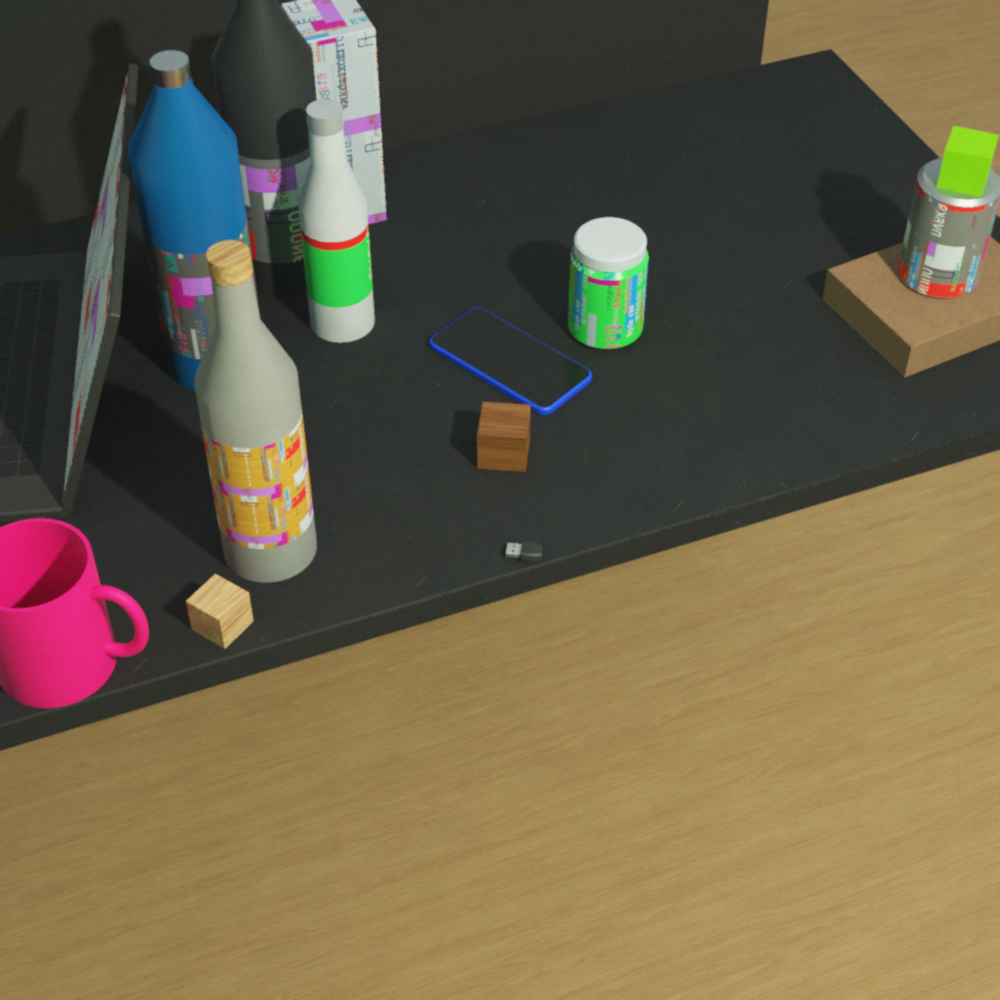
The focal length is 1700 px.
Question: How far off is the block at 967,161 from whoever took this picture, in meters?
Answer: 1.46 m.

Question: Give the depth of the point at 337,40 relative to the camera. I need it in meters.
Answer: It's about 1.54 m away.

Question: How far from the camera would you say the mug at 64,629 is, in meters?
Answer: It's roughly 1.22 m from the lens.

